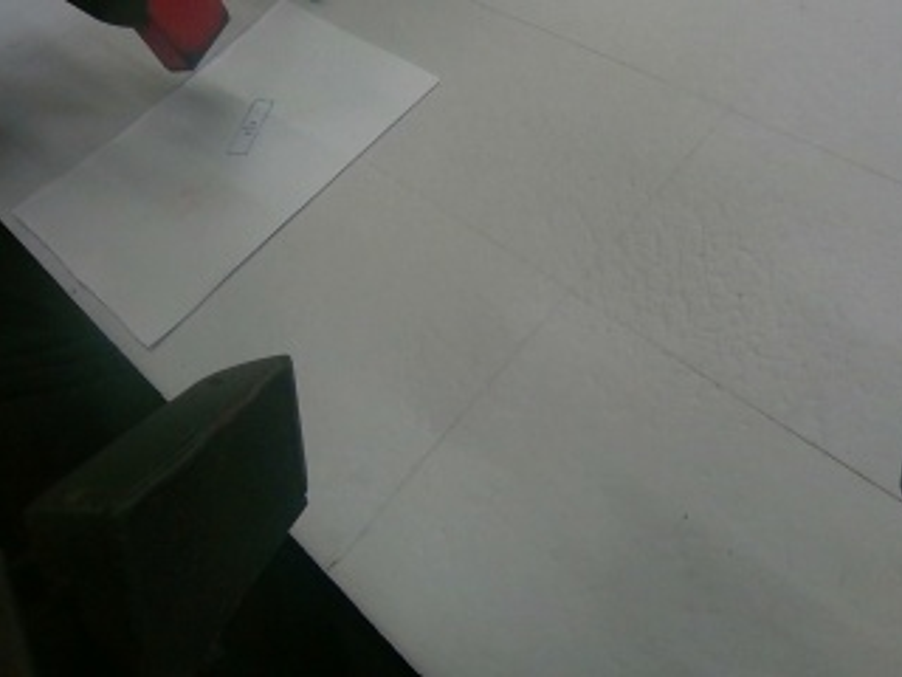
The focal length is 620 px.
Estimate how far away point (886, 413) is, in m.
0.165
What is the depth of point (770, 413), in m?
0.169
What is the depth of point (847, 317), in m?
0.178
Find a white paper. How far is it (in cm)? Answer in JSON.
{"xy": [153, 218], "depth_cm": 23.7}
